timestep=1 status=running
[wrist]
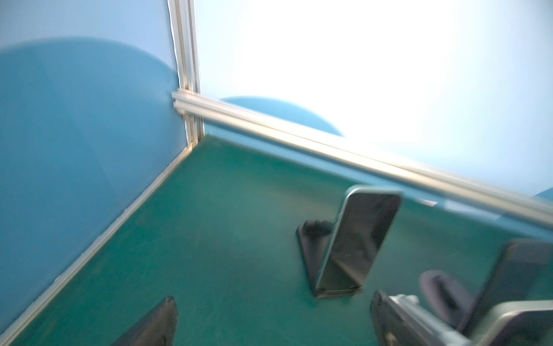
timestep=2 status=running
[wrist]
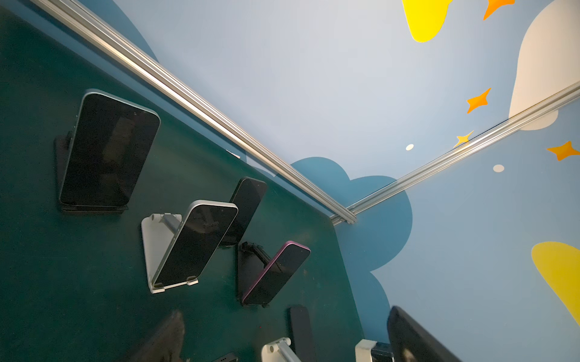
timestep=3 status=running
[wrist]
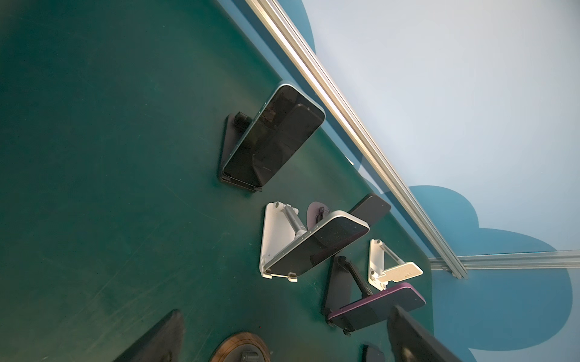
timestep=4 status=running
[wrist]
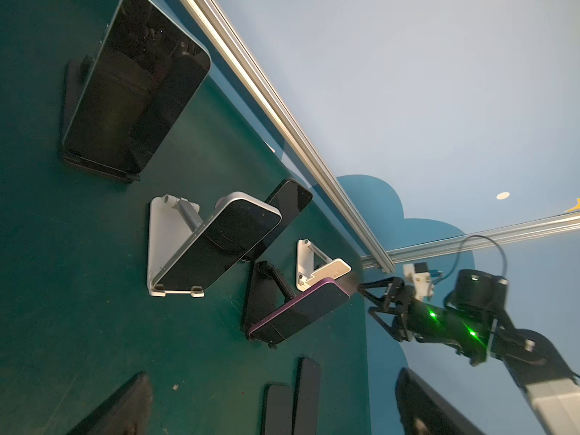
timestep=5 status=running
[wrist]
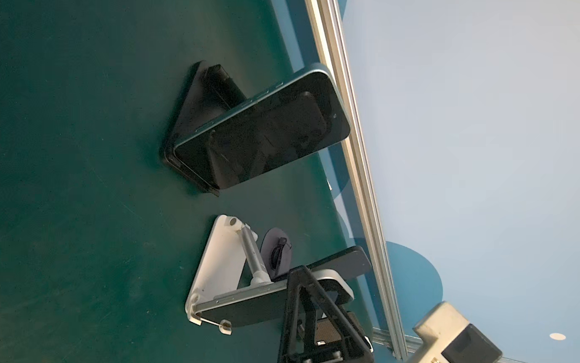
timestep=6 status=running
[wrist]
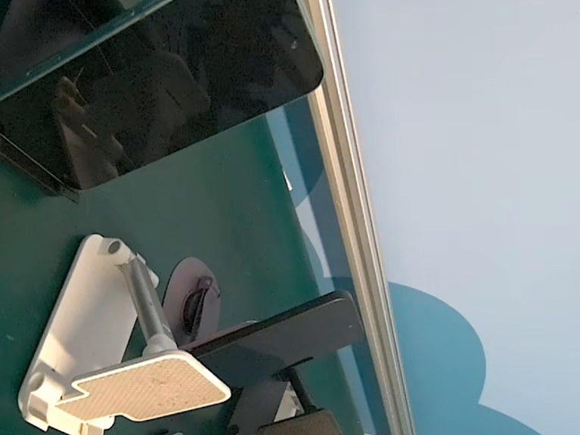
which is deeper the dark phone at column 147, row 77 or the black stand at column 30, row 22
the black stand
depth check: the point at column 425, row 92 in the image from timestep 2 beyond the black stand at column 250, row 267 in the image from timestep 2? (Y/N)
Y
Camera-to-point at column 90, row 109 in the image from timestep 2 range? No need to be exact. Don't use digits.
twenty centimetres
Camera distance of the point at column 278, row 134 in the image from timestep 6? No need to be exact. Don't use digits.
fifty-four centimetres
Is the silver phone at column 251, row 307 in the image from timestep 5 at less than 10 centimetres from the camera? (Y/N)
N
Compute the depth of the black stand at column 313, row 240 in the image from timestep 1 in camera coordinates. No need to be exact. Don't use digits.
thirty-three centimetres
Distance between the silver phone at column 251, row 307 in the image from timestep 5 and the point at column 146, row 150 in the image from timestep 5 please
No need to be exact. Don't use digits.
sixteen centimetres
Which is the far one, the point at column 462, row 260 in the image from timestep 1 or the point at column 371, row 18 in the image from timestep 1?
the point at column 462, row 260 in the image from timestep 1
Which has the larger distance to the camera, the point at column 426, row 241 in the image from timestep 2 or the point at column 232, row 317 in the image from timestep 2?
the point at column 426, row 241 in the image from timestep 2
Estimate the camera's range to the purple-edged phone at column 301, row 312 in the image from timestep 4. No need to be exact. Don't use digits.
thirty-three centimetres
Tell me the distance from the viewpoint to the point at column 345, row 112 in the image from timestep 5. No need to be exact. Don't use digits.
twenty-three centimetres
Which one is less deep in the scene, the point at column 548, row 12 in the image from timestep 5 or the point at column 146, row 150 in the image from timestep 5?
the point at column 146, row 150 in the image from timestep 5
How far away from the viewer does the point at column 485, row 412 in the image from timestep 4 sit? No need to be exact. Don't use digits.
fifty-seven centimetres
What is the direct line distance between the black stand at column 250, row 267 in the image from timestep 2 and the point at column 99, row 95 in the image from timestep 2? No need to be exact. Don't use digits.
thirty-five centimetres
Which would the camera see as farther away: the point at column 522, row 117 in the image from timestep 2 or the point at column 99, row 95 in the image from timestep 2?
the point at column 522, row 117 in the image from timestep 2
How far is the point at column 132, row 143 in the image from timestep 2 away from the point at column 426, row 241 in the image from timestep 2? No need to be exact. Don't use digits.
eighty-four centimetres
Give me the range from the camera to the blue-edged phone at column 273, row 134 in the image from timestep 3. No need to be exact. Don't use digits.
twenty-five centimetres
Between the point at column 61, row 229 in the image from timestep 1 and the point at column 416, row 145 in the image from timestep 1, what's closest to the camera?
the point at column 61, row 229 in the image from timestep 1
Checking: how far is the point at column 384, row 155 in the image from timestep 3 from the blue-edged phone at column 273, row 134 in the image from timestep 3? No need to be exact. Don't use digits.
thirty-six centimetres
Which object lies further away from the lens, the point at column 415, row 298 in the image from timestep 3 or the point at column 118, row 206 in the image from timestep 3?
the point at column 415, row 298 in the image from timestep 3
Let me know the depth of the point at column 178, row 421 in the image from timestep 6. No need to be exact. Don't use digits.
thirty-nine centimetres
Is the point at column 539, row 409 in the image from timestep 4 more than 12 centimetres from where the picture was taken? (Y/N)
Y
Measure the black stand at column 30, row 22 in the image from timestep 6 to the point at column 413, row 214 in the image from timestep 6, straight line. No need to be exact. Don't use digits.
forty-three centimetres
